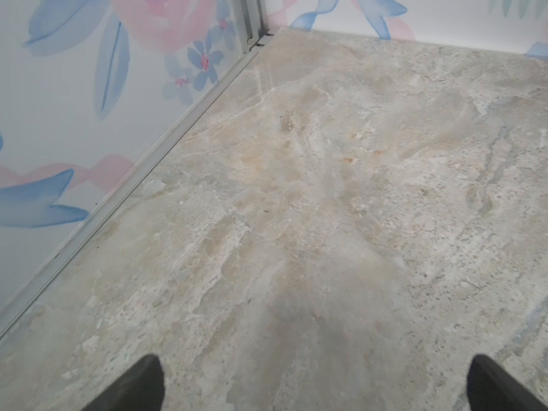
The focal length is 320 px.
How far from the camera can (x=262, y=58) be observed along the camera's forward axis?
0.368m

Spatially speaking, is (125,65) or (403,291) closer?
(403,291)

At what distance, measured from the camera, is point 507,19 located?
316mm

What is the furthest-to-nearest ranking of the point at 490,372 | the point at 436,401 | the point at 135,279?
1. the point at 135,279
2. the point at 436,401
3. the point at 490,372

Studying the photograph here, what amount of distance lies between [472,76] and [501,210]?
0.531 ft

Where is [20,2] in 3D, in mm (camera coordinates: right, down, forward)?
(-172, -132, 240)

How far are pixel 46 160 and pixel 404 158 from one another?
0.290 metres

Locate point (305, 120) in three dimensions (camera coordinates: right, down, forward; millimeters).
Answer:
(31, -74, 290)

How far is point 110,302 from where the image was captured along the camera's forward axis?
0.707 ft

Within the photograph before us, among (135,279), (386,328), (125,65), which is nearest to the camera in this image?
(386,328)

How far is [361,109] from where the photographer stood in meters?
0.288

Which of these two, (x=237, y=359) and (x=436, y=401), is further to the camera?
(x=237, y=359)

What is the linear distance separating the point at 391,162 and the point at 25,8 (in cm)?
28.5

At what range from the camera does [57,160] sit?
0.291 meters

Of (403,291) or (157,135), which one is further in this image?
(157,135)

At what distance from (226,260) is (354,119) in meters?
0.162

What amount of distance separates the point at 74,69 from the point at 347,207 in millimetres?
247

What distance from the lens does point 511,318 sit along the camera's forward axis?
0.531 ft

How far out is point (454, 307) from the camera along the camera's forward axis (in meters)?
0.171

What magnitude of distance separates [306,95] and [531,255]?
229mm

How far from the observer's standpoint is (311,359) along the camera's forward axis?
0.563ft

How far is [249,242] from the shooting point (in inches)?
8.79

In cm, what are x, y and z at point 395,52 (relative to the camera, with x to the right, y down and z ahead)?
(14.0, -16.3, 33.8)
